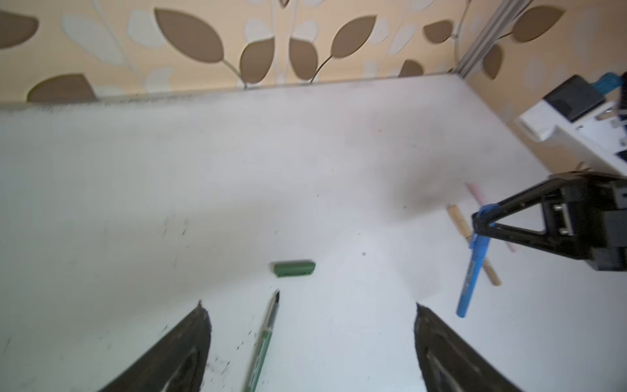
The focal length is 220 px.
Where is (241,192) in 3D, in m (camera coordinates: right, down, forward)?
(-0.115, -0.004, 0.353)

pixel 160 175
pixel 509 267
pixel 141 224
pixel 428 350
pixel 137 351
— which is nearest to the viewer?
pixel 428 350

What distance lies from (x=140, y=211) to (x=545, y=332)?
0.62 m

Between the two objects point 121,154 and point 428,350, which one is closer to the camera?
point 428,350

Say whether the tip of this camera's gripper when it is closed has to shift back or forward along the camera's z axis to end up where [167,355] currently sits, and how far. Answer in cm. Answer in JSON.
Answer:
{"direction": "back", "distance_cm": 2.7}

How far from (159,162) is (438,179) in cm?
51.1

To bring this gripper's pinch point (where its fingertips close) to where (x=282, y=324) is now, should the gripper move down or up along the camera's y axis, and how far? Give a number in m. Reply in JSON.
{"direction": "down", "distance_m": 0.102}

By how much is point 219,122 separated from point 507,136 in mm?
695

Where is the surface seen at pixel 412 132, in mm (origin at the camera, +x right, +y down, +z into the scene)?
(227, -134, 501)

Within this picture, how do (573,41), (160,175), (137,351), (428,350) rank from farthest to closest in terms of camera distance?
(573,41) → (160,175) → (137,351) → (428,350)

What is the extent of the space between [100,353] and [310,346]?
0.746 feet

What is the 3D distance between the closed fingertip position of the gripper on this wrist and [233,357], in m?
0.22

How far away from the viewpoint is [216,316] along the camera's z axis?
10.54 inches

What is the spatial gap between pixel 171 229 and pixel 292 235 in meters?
0.17

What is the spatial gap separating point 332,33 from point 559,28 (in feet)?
1.76

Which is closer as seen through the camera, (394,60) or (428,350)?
(428,350)

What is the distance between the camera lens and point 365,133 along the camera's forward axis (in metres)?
0.47

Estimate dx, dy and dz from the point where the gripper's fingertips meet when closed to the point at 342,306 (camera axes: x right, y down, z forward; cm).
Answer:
(4.1, 9.1, 20.4)

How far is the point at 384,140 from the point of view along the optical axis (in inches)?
18.58

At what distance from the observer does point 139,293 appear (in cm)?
26.5

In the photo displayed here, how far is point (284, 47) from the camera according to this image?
1.525 ft

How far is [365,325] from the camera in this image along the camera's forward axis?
0.29 metres

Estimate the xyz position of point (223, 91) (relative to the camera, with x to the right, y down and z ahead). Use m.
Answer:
(-0.196, -0.211, 0.477)

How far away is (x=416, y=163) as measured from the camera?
456mm

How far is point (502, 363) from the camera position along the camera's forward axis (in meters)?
0.30

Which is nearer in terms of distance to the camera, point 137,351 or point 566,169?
point 137,351

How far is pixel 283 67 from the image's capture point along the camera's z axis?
497mm
